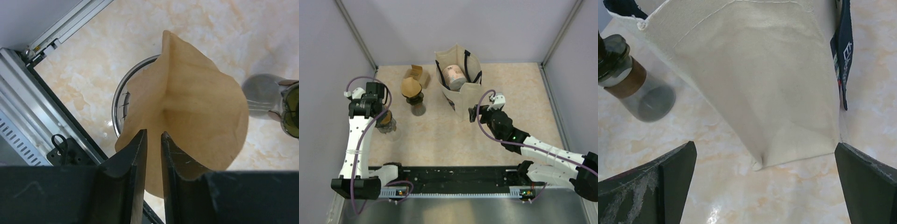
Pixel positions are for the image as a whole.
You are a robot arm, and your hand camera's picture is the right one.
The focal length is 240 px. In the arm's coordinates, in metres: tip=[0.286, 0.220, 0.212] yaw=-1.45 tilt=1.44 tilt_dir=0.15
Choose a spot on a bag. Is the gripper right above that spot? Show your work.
Bag: pixel (759, 60)
Spot straight below the gripper: (805, 208)
Offset right in the image: about -0.014 m
Offset up in the image: about 0.104 m
Image right, in the arm's axes = (cos(yaw), sin(yaw)) = (cos(-1.45), sin(-1.45)) = (0.121, -0.993)
Image up, in the arm's axes = (-sin(yaw), cos(yaw)) = (0.993, 0.121)
Move = offset right * image right + offset up * image up = -0.014 * (0.121, -0.993) + 0.104 * (0.993, 0.121) = (0.102, 0.026) m
New position = tip + move = (0.286, 0.220) + (0.102, 0.026) = (0.388, 0.246) m
Length of the move = sqrt(0.102^2 + 0.026^2) = 0.105 m
Lined up (within 0.02 m)? 0.105 >= 0.02, so no
